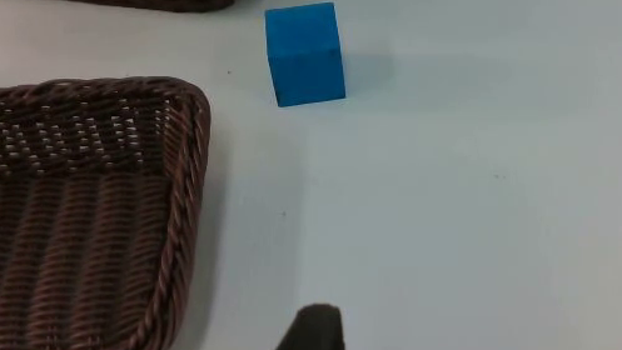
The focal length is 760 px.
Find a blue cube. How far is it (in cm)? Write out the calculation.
Pixel: (304, 51)
Opposite edges: (297, 8), (311, 102)
Size in the image = sqrt((311 - 297)^2 + (102 - 8)^2) = 95 px
Physical size ≈ 6.6 cm
Depth = focal length * physical size / size in the image = 760 * 6.6 / 95 = 52.8 cm
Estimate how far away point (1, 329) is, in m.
0.422
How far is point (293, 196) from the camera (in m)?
0.485
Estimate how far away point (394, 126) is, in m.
0.519
